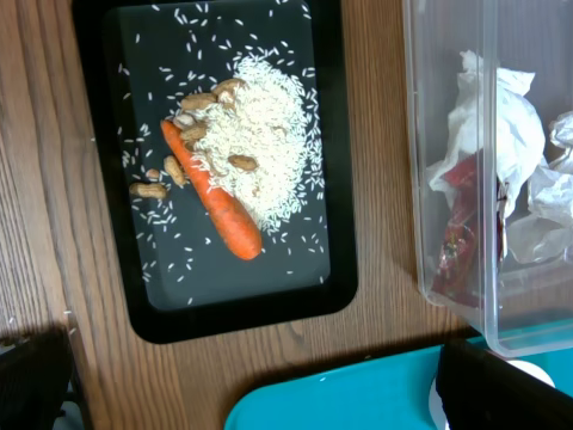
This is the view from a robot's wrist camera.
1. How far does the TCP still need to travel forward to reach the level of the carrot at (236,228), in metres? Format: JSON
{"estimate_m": 0.205}
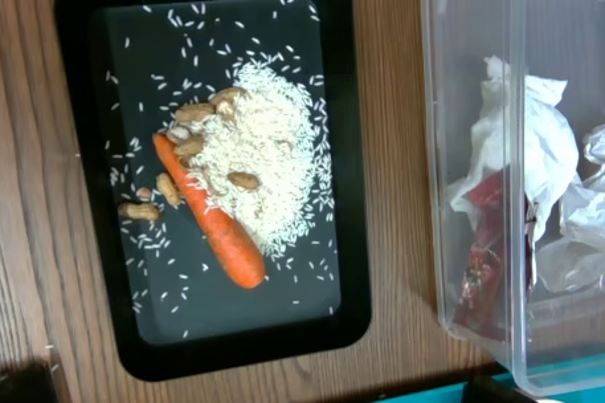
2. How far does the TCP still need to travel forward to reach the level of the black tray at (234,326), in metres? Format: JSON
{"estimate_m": 0.210}
